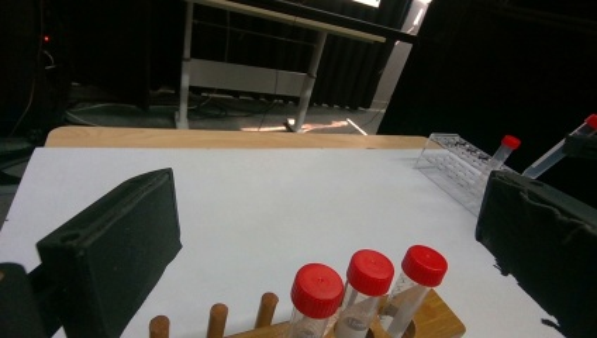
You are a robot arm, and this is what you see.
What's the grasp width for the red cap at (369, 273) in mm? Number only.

20

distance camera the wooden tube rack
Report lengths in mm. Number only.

183

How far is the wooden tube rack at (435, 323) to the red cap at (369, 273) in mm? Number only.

82

